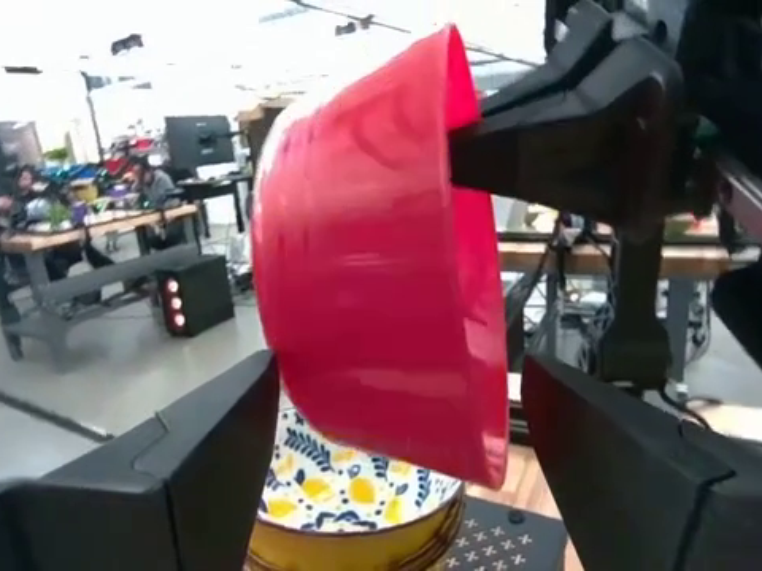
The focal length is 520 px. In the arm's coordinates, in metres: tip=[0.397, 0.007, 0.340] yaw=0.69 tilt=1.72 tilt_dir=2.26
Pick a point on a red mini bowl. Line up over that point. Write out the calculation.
Red mini bowl: at (372, 237)
Spot straight below the gripper: (411, 379)
Offset right in the image ≈ -0.008 m
Offset up in the image ≈ -0.005 m (as if seen from straight overhead; perspective puts the point's pixel above the landing spot)
Image right, in the arm's axes = (cos(yaw), sin(yaw)) = (cos(0.69), sin(0.69)) = (0.771, 0.637)
Image up, in the arm's axes = (-sin(yaw), cos(yaw)) = (-0.637, 0.771)
Move = offset right × image right + offset up × image up = -0.008 × (0.771, 0.637) + (-0.005) × (-0.637, 0.771) = (-0.003, -0.009) m
Goal = tip + move = (0.397, 0.007) + (-0.003, -0.009) = (0.394, -0.002) m
Distance to move = √((-0.003)² + (-0.009)²) = 0.009 m
Already lined up (within 0.02 m)? 0.009 < 0.02, so yes
